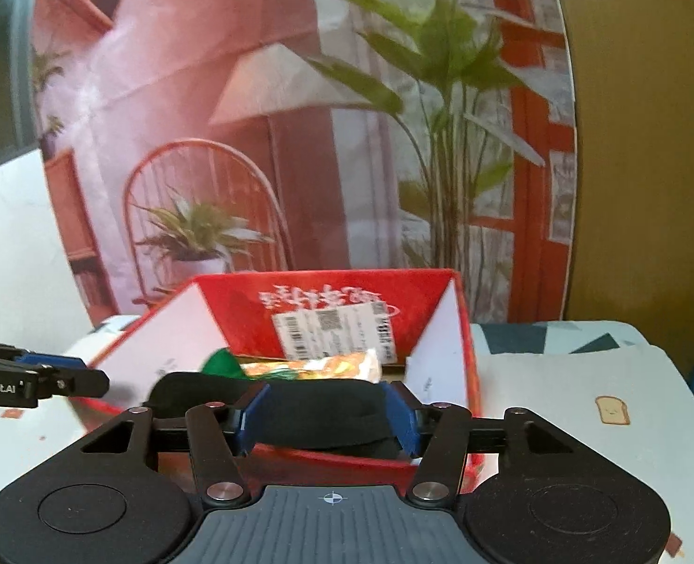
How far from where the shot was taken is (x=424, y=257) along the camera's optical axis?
0.59 meters

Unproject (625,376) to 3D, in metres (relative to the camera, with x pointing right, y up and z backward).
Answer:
(0.344, -0.106, -0.316)

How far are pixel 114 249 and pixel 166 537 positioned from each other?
90.3cm

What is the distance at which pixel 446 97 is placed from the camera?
46.4 cm

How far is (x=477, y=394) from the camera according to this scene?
17.6 cm

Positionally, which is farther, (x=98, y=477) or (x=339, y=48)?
(x=339, y=48)

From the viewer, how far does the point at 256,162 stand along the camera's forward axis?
22.73 inches

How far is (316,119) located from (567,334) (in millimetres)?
501

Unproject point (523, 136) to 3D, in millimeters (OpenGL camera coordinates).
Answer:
(272, 227, -456)

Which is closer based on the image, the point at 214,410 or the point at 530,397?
the point at 214,410

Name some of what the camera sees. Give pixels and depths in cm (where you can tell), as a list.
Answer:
- red box (345, 293): 36.4 cm
- black cloth (327, 410)

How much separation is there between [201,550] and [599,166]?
60.5 cm

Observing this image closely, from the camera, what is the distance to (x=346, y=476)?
0.14 meters

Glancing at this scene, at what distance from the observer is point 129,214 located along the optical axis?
0.69 metres

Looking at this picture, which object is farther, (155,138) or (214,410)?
(155,138)

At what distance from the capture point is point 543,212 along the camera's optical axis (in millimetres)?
496

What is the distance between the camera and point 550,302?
0.54m

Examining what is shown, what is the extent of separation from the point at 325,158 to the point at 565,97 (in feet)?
1.34
